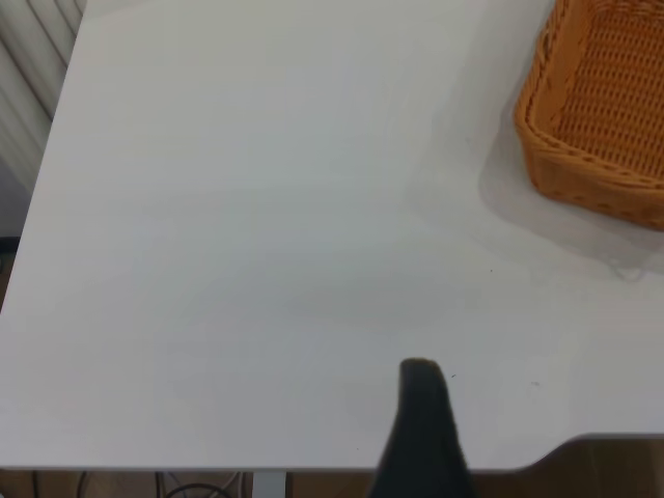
Does the spot at pixel [87, 405] fall at a range of less than 100 centimeters from the camera? True or false?
True.
Farther one, the spot at pixel [545, 99] or the spot at pixel [447, 434]?
The spot at pixel [545, 99].
Depth check: is the spot at pixel [116, 143] in front of the spot at pixel [383, 418] from the camera's point of view? True or false?
False.
So how far away from us is the spot at pixel [261, 415] in this picture (centimeters)? A rough figure will do.
47 centimeters.
Where along the depth axis is the spot at pixel [500, 243], counting from the camera (centimeters)? A rough figure will do.
53 centimeters.
How far would I have to move to get from the spot at pixel [116, 143] to the spot at pixel [261, 415] in a straight line (centimeters)? A rough figure will do.
29 centimeters.
